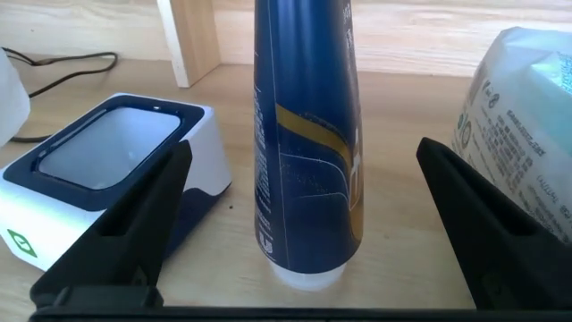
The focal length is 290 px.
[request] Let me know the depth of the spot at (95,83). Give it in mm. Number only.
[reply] 419
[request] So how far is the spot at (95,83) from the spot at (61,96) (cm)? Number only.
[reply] 5
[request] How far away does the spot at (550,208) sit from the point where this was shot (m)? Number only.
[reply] 0.09
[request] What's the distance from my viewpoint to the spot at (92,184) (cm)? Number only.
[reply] 15
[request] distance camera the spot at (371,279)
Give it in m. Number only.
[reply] 0.16
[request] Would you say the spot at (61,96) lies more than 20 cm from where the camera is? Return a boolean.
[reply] true
